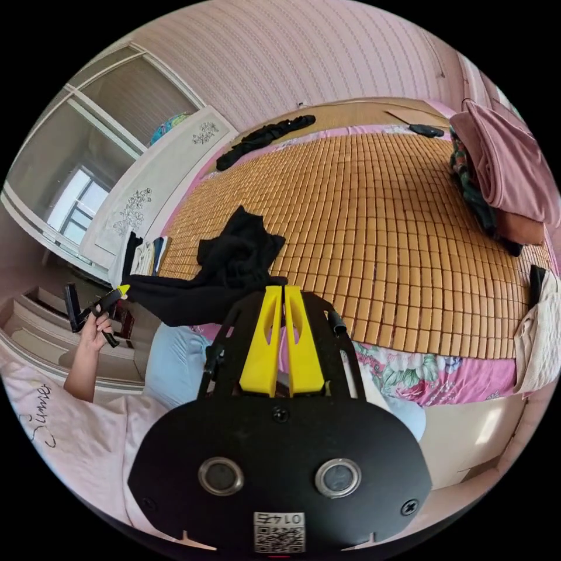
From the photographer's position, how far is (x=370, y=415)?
0.040 metres

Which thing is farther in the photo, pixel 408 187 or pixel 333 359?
pixel 408 187

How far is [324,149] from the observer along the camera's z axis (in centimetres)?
47.5

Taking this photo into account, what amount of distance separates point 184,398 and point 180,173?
54.63 inches

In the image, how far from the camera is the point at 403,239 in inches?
10.24

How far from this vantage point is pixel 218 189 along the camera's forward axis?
72.1 centimetres

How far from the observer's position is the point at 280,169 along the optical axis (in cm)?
53.6

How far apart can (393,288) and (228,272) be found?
36.5cm

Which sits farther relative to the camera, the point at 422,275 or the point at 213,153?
the point at 213,153

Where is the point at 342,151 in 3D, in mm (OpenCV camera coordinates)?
(211, -463, 432)

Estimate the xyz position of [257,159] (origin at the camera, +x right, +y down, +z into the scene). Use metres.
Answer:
(-0.125, -0.636, 0.678)

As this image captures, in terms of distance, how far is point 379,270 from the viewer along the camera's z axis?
0.266 meters

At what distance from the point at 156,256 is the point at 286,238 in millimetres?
706

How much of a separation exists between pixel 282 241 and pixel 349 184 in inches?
9.56

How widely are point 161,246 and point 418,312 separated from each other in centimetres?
100.2

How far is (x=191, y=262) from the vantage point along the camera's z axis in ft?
1.809

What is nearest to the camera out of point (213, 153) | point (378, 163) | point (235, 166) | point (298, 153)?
point (378, 163)

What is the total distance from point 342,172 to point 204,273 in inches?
19.25

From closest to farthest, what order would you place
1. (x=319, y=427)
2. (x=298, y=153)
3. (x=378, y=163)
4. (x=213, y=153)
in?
1. (x=319, y=427)
2. (x=378, y=163)
3. (x=298, y=153)
4. (x=213, y=153)

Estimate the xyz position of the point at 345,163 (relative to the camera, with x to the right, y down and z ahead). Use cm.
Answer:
(19.6, -37.7, 40.4)

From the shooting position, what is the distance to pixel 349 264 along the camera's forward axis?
295mm

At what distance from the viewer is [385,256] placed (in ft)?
0.881

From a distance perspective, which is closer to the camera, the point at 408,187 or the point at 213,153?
the point at 408,187
